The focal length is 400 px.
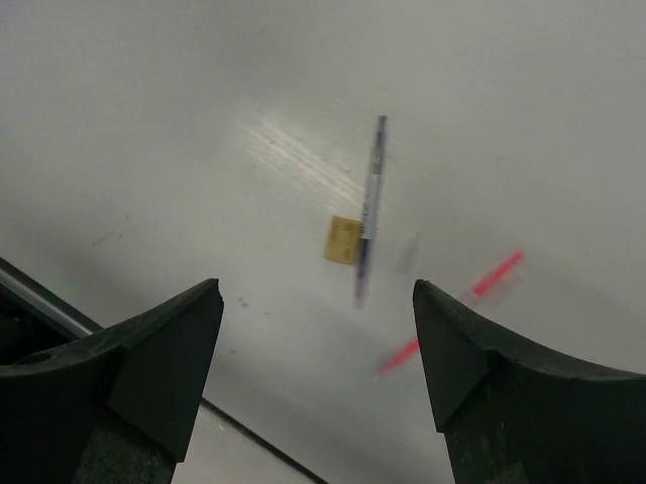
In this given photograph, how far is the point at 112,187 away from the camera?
32.6cm

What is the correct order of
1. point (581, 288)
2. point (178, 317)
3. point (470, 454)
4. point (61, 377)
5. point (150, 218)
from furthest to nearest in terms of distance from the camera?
point (150, 218) → point (581, 288) → point (178, 317) → point (470, 454) → point (61, 377)

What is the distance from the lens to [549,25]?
0.293 meters

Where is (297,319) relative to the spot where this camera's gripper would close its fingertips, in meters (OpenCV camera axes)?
(-0.021, 0.044, 0.162)

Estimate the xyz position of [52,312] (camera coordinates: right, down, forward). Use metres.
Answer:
(-0.232, 0.061, 0.326)

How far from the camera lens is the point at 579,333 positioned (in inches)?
11.45

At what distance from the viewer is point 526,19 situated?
294mm

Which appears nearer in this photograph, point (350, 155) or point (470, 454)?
point (470, 454)

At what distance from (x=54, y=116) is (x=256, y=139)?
6.99 inches

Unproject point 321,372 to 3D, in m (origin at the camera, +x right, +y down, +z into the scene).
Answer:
(-0.008, 0.105, 0.310)

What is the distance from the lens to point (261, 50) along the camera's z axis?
31.4cm

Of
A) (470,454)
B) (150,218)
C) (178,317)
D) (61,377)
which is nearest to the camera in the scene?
(61,377)

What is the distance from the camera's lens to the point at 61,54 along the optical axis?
330 mm

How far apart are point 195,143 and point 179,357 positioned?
0.248 meters

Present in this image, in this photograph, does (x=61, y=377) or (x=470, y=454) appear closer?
(x=61, y=377)

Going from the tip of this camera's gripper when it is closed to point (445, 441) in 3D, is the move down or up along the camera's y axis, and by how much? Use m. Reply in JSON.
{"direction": "down", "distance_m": 0.036}

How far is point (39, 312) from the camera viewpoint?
325mm

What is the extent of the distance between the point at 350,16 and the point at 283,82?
0.240 ft

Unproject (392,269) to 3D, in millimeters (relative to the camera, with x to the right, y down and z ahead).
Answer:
(46, 23, 304)

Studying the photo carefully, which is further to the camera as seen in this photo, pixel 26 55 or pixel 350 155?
pixel 26 55

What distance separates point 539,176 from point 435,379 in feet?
0.764

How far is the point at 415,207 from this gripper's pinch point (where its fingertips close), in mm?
174

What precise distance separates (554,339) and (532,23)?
237mm

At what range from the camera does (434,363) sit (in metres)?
0.118

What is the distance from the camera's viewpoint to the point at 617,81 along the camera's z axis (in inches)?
11.35

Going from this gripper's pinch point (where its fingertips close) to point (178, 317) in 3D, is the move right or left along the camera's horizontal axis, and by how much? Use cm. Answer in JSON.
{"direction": "left", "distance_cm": 3.6}

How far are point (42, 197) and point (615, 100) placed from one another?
1.511 ft
